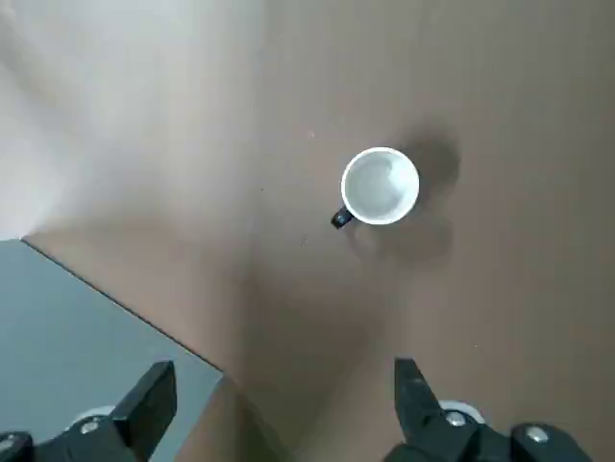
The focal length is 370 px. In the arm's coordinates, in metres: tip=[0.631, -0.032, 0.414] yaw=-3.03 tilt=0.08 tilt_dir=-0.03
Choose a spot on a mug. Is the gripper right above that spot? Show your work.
Mug: at (381, 177)
Going straight down, the gripper lands at: (326, 240)
Offset right in the picture: about 0.080 m
Offset up in the picture: about 0.092 m
Picture right, in the arm's axes = (cos(yaw), sin(yaw)) = (cos(-3.03), sin(-3.03)) = (-0.994, -0.111)
Picture up, in the arm's axes = (-sin(yaw), cos(yaw)) = (0.111, -0.994)
Move = offset right * picture right + offset up * picture up = 0.080 * (-0.994, -0.111) + 0.092 * (0.111, -0.994) = (-0.069, -0.100) m
Goal = tip + move = (0.631, -0.032) + (-0.069, -0.100) = (0.562, -0.132) m
Distance to move = sqrt((-0.069)^2 + (-0.100)^2) = 0.121 m
Lined up (within 0.02 m)? 0.121 >= 0.02, so no
